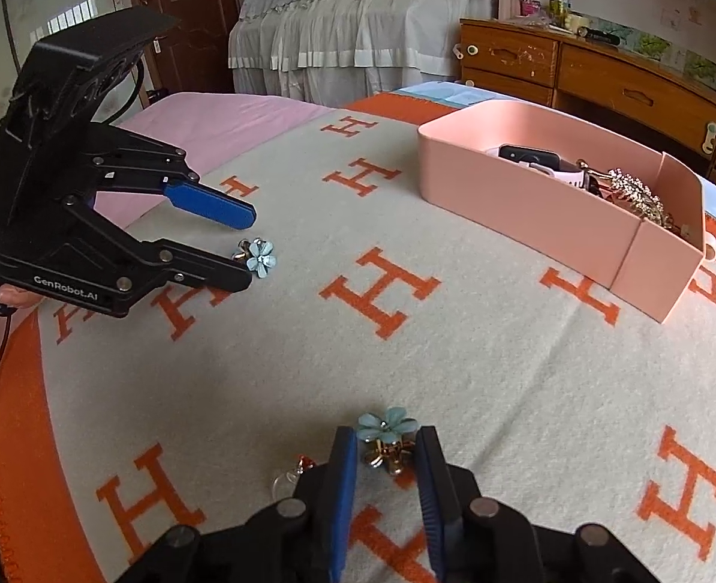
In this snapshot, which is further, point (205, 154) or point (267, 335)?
point (205, 154)

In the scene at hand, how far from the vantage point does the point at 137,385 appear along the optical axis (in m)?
0.157

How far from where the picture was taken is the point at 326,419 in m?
0.133

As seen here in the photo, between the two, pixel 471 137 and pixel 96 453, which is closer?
pixel 96 453

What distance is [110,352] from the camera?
0.176 metres

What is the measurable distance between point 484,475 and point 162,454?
131mm

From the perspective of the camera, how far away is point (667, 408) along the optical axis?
0.110 m

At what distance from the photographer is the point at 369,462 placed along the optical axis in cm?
11.4

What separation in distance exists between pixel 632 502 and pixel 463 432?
0.243 ft

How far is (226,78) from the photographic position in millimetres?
2653

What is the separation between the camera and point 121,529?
10.6 cm

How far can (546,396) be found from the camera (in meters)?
0.126

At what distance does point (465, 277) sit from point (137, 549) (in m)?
0.196

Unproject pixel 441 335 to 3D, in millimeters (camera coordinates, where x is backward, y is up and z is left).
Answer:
(-154, -19, -36)

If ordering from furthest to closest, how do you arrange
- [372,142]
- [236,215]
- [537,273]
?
[372,142]
[236,215]
[537,273]

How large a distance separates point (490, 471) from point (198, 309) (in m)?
0.162

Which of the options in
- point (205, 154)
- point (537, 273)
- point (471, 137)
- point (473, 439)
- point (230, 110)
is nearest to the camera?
point (473, 439)

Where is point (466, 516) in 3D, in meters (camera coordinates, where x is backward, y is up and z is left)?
(-0.067, -0.049, -0.023)

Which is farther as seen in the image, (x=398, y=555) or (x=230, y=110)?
(x=230, y=110)

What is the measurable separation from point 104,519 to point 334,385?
125 mm

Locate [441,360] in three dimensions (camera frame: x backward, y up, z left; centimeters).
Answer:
(-14.5, -2.8, -3.4)

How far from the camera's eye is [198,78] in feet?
8.263

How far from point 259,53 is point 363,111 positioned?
1.749 metres
